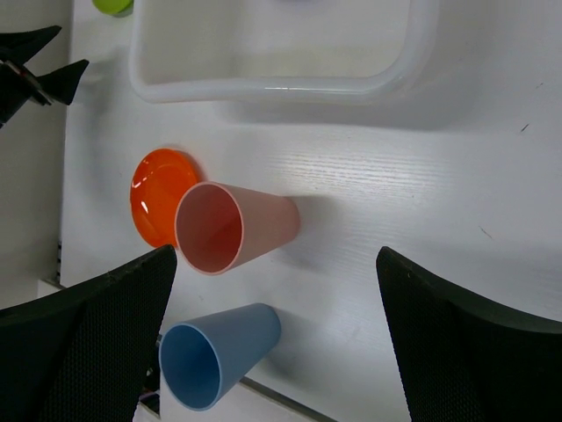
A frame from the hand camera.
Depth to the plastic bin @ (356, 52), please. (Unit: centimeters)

I'd say 37.1 centimeters.

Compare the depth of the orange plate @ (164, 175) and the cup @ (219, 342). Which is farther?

The orange plate is further.

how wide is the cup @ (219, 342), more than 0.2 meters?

No.

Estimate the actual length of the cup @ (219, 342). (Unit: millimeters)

It measures roughly 133 millimeters.

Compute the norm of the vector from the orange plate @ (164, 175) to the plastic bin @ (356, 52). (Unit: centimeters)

Best guess: 32.5 centimeters.

